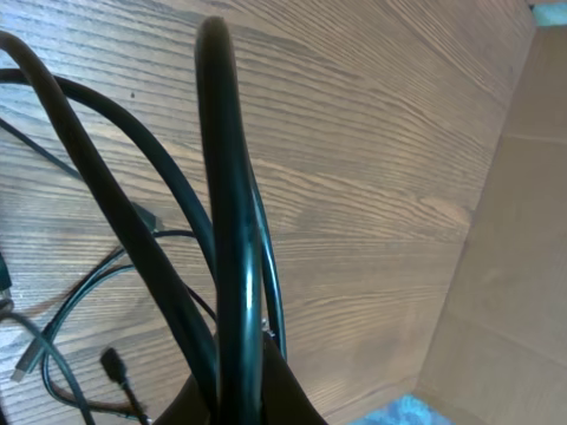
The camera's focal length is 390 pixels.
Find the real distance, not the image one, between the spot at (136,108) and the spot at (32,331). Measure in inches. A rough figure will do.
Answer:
7 in.
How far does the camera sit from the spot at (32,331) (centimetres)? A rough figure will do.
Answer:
27 cm.
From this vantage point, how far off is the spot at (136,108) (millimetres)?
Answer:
284 mm.
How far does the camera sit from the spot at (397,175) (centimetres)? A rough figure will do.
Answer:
58 cm.
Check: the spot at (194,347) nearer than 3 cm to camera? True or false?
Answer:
False.
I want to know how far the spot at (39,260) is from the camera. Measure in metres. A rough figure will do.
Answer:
0.26 m.
